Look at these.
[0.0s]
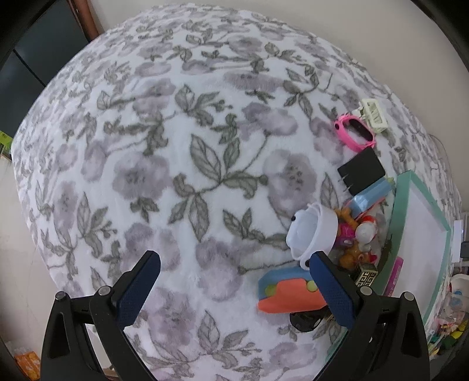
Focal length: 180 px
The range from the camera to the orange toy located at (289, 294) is 5.3 inches.
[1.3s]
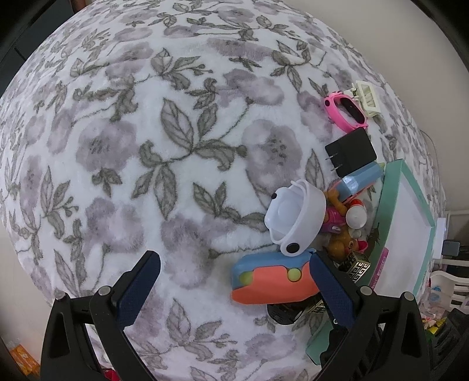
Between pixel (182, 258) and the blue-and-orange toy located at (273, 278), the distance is 2.9 inches.
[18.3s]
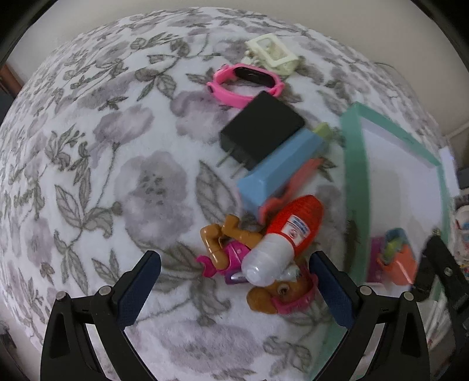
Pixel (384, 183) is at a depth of 5.5 inches.
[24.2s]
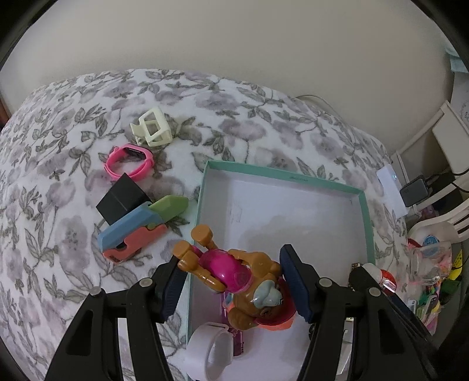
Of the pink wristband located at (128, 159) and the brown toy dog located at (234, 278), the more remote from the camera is the pink wristband.
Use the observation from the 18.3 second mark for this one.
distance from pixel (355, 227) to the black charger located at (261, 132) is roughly 4.0 inches
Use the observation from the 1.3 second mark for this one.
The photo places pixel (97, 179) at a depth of 5.1 inches.
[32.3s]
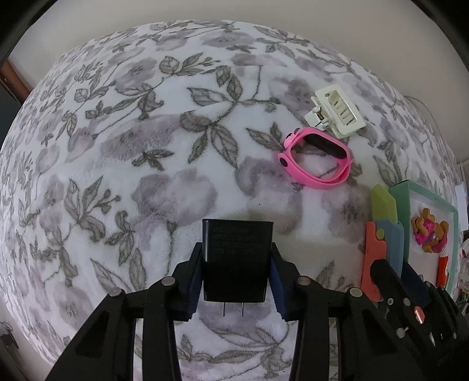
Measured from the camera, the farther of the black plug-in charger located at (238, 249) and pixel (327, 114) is pixel (327, 114).
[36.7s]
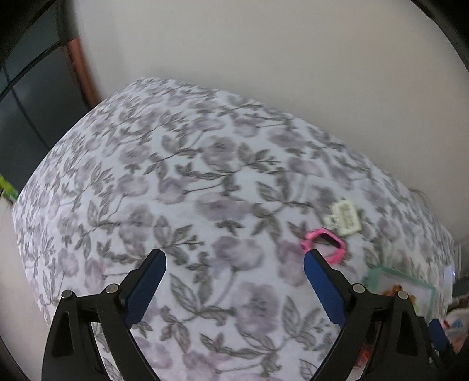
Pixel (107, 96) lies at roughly 31.4 inches from the camera.
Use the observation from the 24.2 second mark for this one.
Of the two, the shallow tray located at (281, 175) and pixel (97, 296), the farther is the shallow tray located at (281, 175).
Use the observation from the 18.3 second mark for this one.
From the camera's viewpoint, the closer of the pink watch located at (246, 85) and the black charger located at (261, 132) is the black charger.
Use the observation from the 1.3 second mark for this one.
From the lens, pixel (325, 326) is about 6.2 inches away.
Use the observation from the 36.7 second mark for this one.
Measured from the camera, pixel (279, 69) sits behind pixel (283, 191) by 1.8 inches.
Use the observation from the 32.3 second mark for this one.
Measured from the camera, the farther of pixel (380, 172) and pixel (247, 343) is pixel (380, 172).
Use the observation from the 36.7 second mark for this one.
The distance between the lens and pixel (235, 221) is 9.9 inches.
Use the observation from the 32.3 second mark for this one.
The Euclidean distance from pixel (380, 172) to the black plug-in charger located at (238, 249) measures 6.9 inches.
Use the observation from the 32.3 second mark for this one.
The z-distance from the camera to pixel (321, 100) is 5.2 inches.
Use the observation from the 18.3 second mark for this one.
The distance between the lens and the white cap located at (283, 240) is 3.3 inches.
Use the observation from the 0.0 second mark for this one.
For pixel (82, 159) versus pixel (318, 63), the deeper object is pixel (318, 63).
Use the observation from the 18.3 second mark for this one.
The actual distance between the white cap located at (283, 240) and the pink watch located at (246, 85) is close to 5.8 inches.
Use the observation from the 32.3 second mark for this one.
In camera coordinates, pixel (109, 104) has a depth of 5.9 inches.
